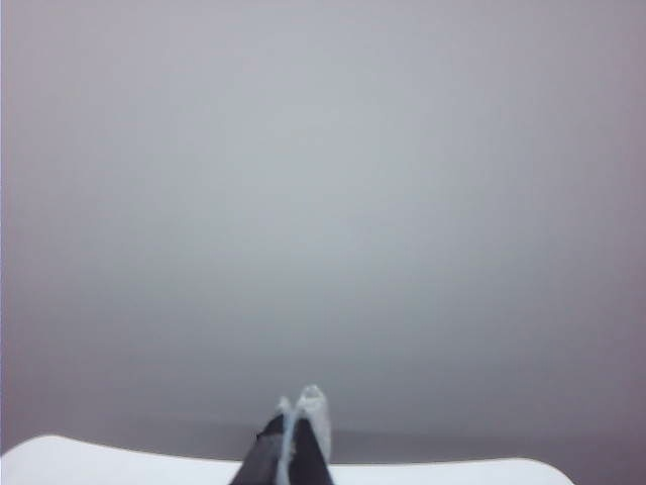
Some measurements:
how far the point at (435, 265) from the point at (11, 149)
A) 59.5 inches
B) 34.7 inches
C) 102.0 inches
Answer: B)
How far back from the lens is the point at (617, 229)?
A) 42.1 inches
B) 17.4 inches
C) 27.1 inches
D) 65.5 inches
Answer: C)
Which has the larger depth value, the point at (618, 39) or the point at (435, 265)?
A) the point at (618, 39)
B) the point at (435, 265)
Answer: B)
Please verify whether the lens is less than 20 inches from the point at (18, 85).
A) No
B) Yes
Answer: A)
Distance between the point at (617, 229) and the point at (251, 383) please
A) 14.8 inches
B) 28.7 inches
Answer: B)
